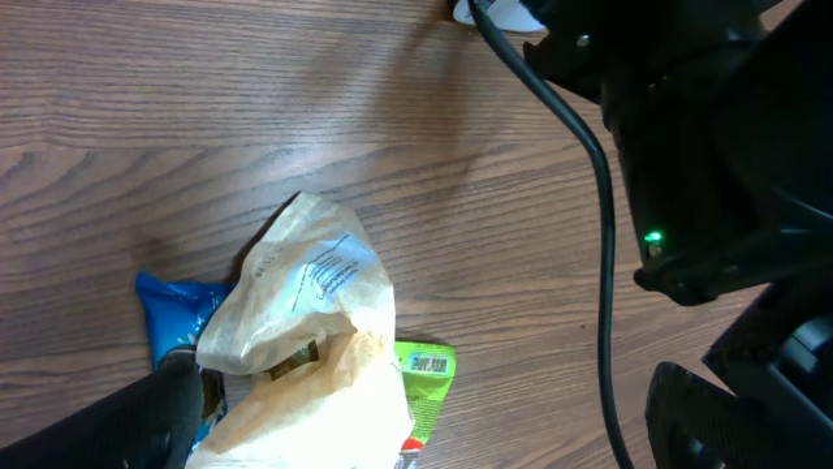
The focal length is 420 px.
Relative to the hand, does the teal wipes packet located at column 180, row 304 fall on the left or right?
Left.
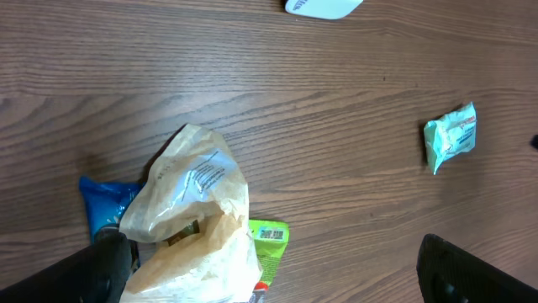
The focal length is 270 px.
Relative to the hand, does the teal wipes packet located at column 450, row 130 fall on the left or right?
Right.
